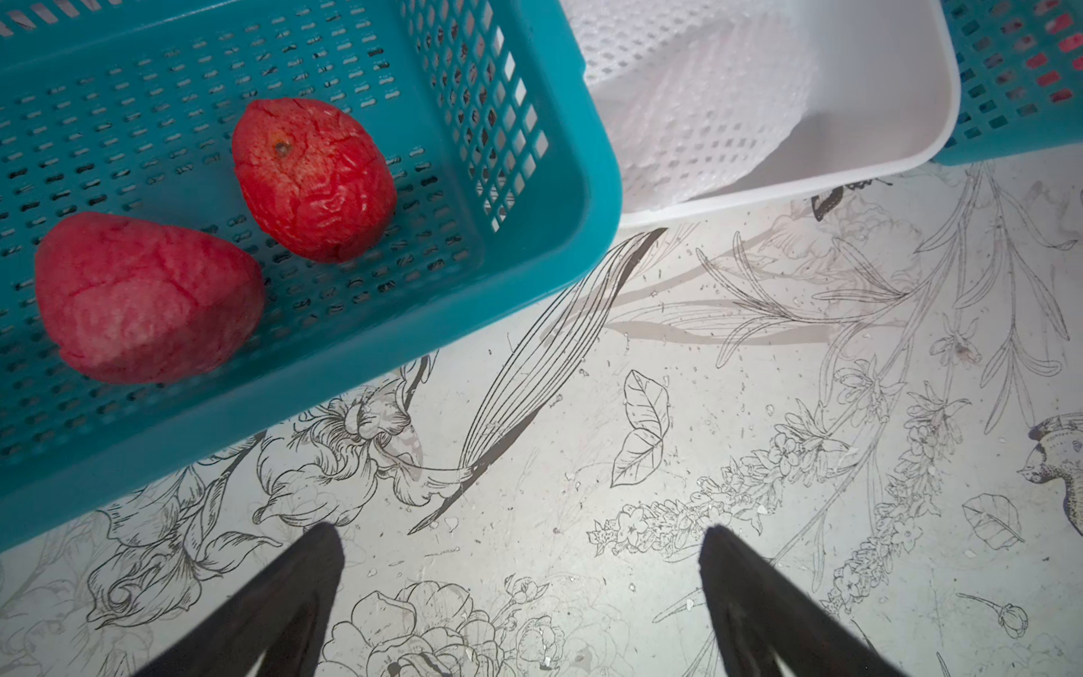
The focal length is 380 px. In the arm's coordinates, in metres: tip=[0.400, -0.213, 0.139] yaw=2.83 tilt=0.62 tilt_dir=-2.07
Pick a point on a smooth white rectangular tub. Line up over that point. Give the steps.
Smooth white rectangular tub: at (879, 118)
Where the gripper would land: (496, 457)
Error right in the picture ≈ 0.228 m
Error up in the picture ≈ 0.186 m
Picture right, in the arm's axes = (cos(yaw), sin(yaw)) = (cos(2.83), sin(2.83)) = (-0.952, 0.307)
Picture up, in the arm's axes = (-sin(yaw), cos(yaw)) = (-0.307, -0.952)
Move = error right × picture right + error up × picture up = 0.228 × (-0.952, 0.307) + 0.186 × (-0.307, -0.952) = (-0.274, -0.107) m
Goal = tip + move = (0.400, -0.213) + (-0.274, -0.107) = (0.126, -0.320) m
Length of the move = √((-0.274)² + (-0.107)²) = 0.294 m
Already lined up (within 0.02 m)? 0.294 ≥ 0.02, so no
